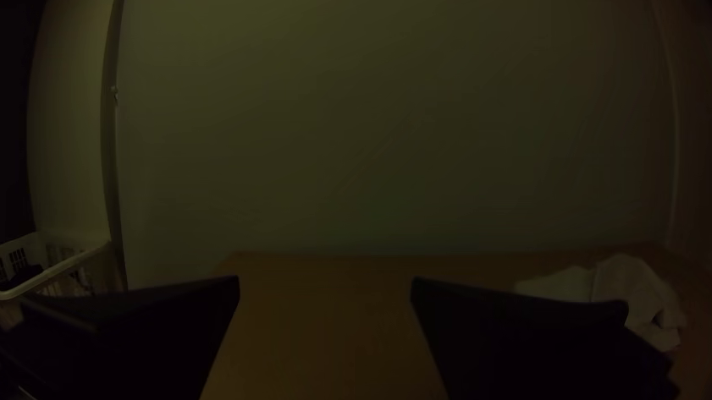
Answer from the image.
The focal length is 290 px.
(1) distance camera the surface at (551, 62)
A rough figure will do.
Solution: 21 inches
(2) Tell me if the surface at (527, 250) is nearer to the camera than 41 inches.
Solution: Yes
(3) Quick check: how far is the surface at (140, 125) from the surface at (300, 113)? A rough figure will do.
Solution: 16 inches
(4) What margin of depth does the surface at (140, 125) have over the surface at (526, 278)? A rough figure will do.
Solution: 5 inches
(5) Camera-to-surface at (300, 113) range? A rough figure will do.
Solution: 22 inches
